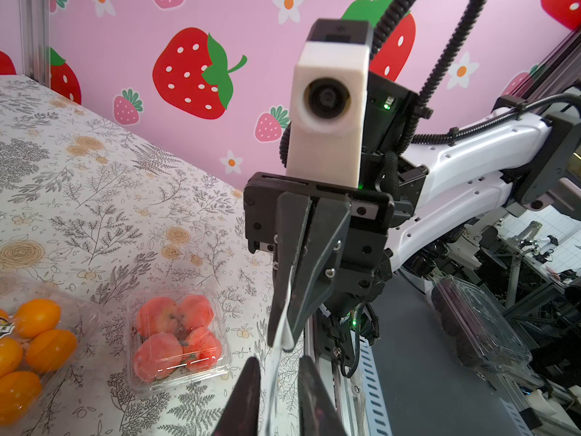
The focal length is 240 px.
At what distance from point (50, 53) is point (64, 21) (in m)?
0.08

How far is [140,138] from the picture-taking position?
1.865 ft

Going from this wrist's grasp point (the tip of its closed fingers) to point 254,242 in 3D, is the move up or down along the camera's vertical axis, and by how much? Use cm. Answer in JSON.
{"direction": "up", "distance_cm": 3.7}

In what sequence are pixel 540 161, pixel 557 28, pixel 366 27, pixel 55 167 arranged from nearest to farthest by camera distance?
pixel 366 27
pixel 540 161
pixel 55 167
pixel 557 28

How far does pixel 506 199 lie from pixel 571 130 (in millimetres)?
92

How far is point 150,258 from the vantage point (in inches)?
13.45

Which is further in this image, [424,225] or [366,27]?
[424,225]

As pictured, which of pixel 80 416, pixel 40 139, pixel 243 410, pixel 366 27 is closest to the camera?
pixel 243 410

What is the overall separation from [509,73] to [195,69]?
649mm

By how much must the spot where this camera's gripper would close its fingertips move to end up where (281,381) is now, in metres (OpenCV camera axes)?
(-0.008, 0.138, 0.204)

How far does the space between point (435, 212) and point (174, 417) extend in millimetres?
372

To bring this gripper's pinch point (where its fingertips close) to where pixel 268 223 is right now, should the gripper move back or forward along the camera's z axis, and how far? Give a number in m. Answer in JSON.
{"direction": "forward", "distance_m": 0.063}

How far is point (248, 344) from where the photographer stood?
1.032ft

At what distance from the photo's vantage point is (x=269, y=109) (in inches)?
22.42

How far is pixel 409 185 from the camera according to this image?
24.8cm

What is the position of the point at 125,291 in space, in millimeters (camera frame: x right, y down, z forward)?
(-202, 84, 289)

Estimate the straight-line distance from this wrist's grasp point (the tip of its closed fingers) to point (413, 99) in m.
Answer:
0.19

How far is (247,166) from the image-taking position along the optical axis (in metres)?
0.64

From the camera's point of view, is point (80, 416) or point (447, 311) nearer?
point (80, 416)

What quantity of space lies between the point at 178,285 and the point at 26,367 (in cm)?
15.7

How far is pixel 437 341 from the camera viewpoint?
52.6 centimetres

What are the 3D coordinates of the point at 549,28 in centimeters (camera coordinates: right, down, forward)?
(47.2, -32.3, 47.2)

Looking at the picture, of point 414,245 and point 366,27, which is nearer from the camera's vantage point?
point 366,27

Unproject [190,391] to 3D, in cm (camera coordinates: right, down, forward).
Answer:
(-10.3, 16.8, 24.3)

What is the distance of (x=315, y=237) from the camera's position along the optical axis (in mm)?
122

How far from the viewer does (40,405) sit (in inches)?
7.32

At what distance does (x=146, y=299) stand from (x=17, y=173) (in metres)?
0.27
